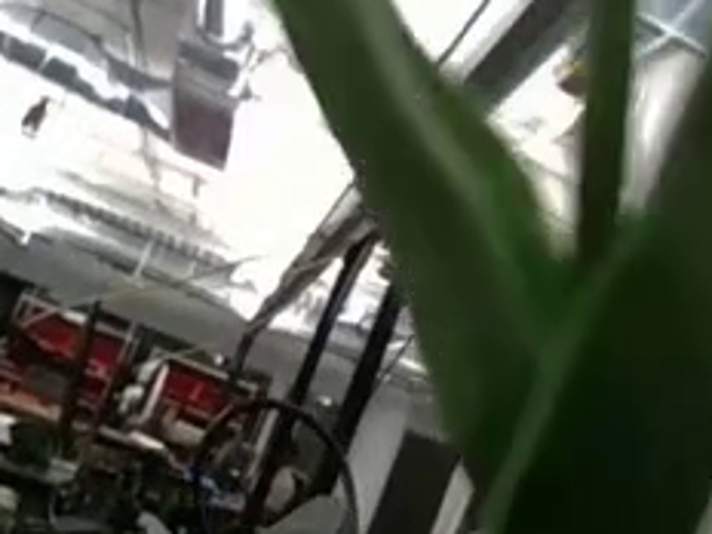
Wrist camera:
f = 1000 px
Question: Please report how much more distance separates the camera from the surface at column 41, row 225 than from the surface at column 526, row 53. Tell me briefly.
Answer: Approximately 9.8 feet.

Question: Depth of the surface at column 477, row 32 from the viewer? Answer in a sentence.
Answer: The depth is 7.9 feet.

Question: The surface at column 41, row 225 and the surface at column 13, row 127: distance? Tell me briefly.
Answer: Best guess: 1.6 feet.

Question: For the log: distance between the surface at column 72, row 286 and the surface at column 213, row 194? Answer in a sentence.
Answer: The distance is about 3.0 feet.

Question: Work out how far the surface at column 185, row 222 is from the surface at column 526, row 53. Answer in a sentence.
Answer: That's roughly 10.6 feet.

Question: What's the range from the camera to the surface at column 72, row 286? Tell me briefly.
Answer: About 17.7 feet.

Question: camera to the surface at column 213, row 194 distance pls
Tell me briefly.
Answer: Around 17.1 feet.

